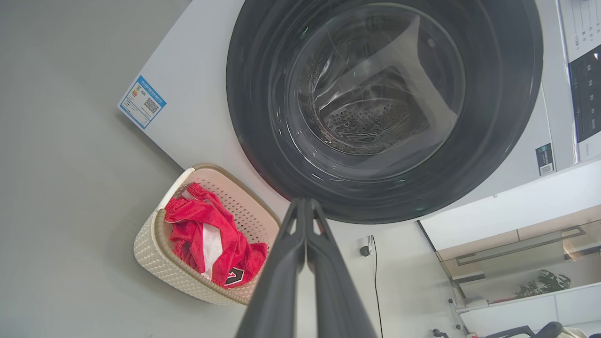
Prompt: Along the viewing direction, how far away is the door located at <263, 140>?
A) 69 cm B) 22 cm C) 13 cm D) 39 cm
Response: D

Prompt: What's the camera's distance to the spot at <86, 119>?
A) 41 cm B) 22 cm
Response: A

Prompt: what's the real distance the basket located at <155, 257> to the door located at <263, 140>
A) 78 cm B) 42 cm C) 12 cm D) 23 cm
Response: D

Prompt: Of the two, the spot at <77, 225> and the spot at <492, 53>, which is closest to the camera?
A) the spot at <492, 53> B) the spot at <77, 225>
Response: A

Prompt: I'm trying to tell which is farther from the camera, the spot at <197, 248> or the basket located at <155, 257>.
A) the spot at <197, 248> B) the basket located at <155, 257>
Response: A

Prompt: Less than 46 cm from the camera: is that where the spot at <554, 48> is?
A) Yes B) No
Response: A

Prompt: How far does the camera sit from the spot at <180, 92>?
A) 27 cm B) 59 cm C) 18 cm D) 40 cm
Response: D

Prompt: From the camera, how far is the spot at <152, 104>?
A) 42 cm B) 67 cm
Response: A

